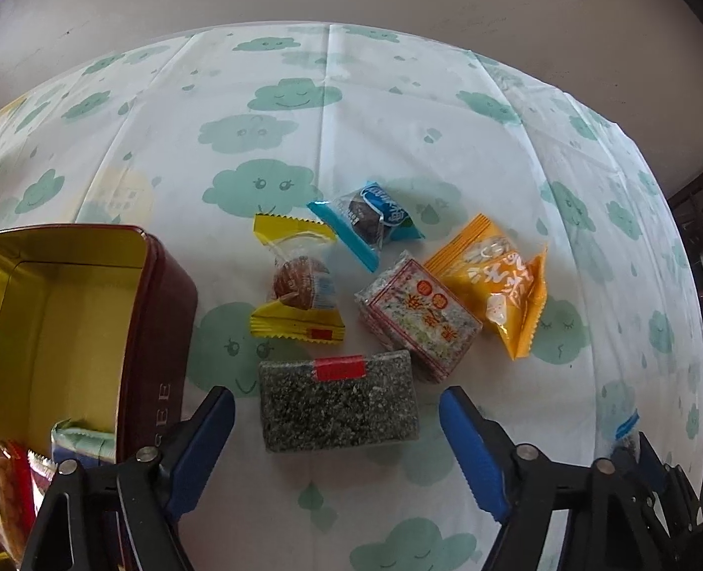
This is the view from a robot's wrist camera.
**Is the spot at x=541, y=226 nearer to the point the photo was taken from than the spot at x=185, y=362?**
no

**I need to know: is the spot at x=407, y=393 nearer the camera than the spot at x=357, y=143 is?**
yes

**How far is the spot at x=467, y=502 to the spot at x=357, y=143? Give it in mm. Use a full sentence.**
The distance separating the spot at x=467, y=502 and the spot at x=357, y=143 is roughly 218 mm.

